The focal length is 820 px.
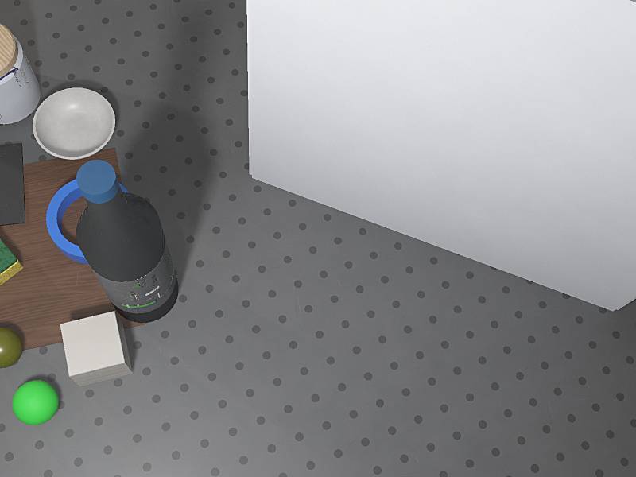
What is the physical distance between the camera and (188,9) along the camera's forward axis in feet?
3.462

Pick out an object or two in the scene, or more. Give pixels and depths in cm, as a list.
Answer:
- bowl (74, 123): 98.1 cm
- ball (35, 402): 82.5 cm
- bottle (125, 246): 71.4 cm
- cube (95, 348): 83.6 cm

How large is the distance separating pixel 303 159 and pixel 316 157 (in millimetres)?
21

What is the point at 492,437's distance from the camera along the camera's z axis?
0.891 meters

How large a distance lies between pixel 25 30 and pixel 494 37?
26.19 inches

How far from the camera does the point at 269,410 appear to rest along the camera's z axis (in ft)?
2.899

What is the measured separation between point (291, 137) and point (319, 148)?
0.101ft

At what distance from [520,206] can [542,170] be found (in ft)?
0.259

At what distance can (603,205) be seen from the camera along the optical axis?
750 mm

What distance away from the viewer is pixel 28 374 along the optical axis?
87.9cm

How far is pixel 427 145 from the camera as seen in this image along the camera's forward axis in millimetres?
766

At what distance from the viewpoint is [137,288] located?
31.11 inches

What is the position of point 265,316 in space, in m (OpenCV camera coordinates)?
(-0.058, 0.087, 0.920)

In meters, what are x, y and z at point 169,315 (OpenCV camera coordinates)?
(-0.165, 0.085, 0.912)

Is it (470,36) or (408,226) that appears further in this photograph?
(408,226)

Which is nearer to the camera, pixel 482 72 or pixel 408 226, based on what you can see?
pixel 482 72

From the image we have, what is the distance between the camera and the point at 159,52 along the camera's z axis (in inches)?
40.53
